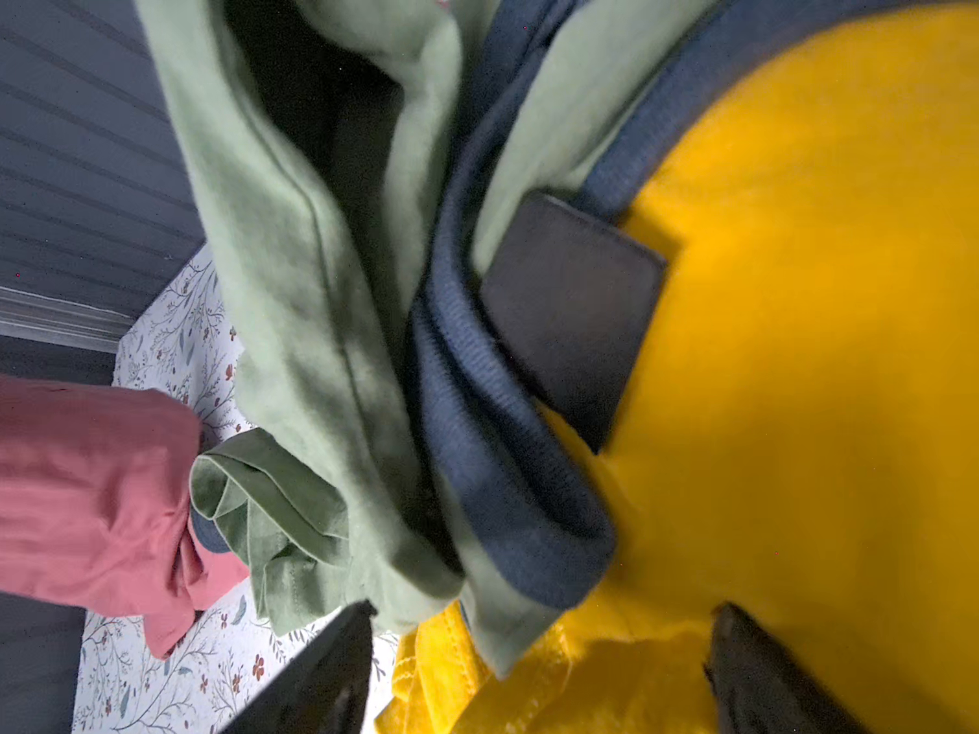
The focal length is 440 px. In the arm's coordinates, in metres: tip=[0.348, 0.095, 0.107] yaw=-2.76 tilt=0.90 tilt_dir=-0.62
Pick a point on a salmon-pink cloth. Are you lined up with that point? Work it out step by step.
Salmon-pink cloth: pixel (67, 460)
Where the gripper would land if lowered vertically: (538, 627)
Offset right in the image ≈ -0.406 m
Offset up in the image ≈ 0.054 m
Image right, in the arm's axes = (cos(yaw), sin(yaw)) = (cos(-2.76), sin(-2.76)) = (-0.928, -0.372)
Image up, in the arm's axes = (-sin(yaw), cos(yaw)) = (0.372, -0.928)
Move = offset right × image right + offset up × image up = -0.406 × (-0.928, -0.372) + 0.054 × (0.372, -0.928) = (0.397, 0.101) m
Target = tip + move = (0.348, 0.095) + (0.397, 0.101) = (0.745, 0.196) m
Distance to move = √(0.397² + 0.101²) = 0.410 m
Lined up (within 0.02 m)? 0.410 ≥ 0.02, so no
